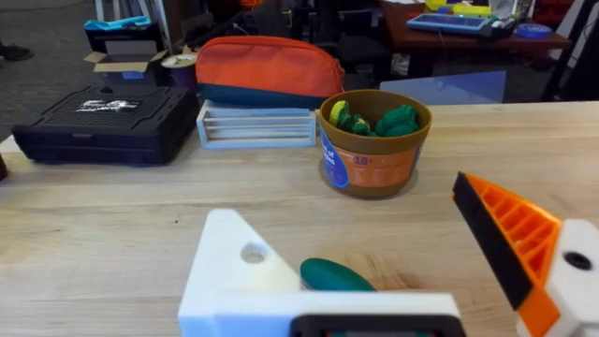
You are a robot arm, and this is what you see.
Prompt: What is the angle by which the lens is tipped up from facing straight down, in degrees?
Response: About 55°

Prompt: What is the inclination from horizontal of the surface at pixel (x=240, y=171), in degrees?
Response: About 0°

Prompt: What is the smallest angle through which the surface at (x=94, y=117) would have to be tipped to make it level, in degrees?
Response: About 2°

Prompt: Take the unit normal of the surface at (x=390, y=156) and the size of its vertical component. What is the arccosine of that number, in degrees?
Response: About 85°

